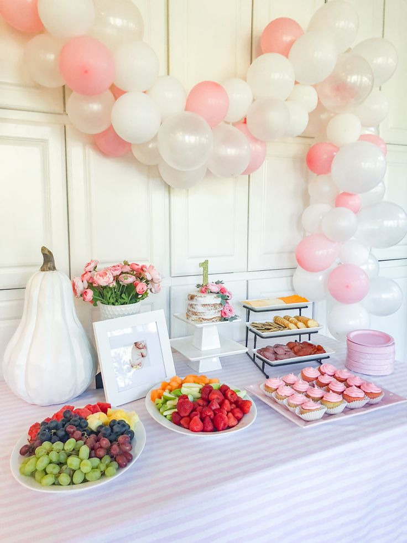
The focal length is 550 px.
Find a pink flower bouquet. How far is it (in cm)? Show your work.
Pixel: (116, 283)
Endpoints: (72, 285), (160, 280)
Size in pixels = √((160 - 72)² + (285 - 280)²) = 88 px
True size ≈ 27.5 cm
Distance = focal length × true size / size in pixels = 550 × 27.5 / 88 = 171.9 cm
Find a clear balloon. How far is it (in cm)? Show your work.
Pixel: (346, 84)
Endpoints: (328, 109), (364, 59)
Size in pixels = √((364 - 328)² + (109 - 59)²) = 62 px
True size ≈ 20.8 cm
Distance = focal length × true size / size in pixels = 550 × 20.8 / 62 = 184.5 cm
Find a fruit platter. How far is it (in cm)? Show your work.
Pixel: (77, 448)
Endpoints: (11, 468), (144, 428)
Size in pixels = √((144 - 11)² + (468 - 428)²) = 139 px
True size ≈ 32.4 cm
Distance = focal length × true size / size in pixels = 550 × 32.4 / 139 = 128.2 cm
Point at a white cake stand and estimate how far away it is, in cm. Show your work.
Pixel: (205, 345)
Endpoints: (171, 339), (246, 351)
Size in pixels = √((246 - 171)² + (351 - 339)²) = 76 px
True size ≈ 25.3 cm
Distance = focal length × true size / size in pixels = 550 × 25.3 / 76 = 183.1 cm
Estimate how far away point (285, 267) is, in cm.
230.5
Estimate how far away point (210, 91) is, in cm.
174.7
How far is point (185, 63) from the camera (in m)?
1.978
